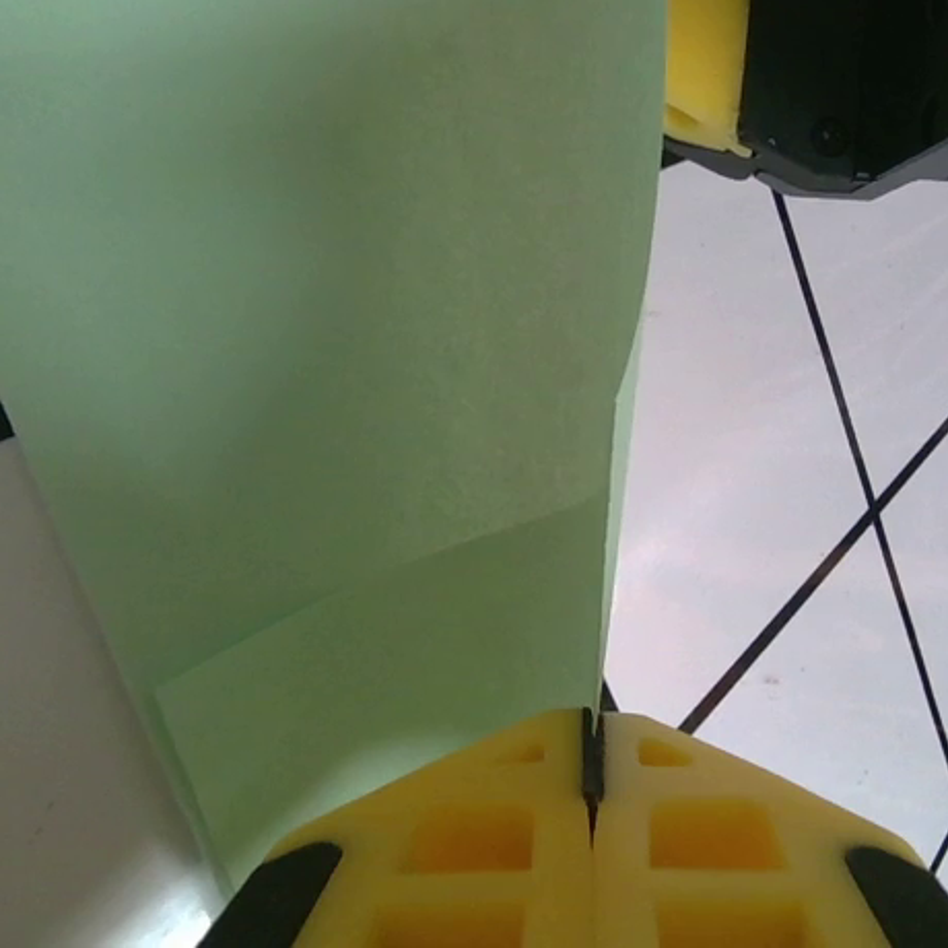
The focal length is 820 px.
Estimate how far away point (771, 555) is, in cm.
18.0
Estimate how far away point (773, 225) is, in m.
0.19
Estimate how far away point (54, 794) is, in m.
0.09
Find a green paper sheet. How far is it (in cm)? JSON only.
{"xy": [289, 231], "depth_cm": 10.1}
